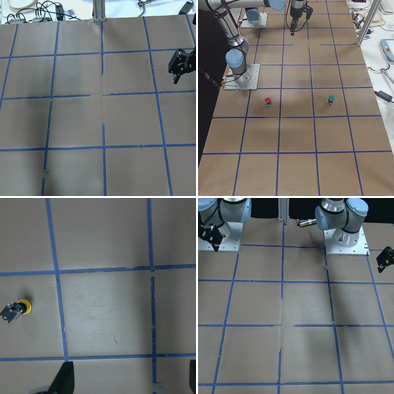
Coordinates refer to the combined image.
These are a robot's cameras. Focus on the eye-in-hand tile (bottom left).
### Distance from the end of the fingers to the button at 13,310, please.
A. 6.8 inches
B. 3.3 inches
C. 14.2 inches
C

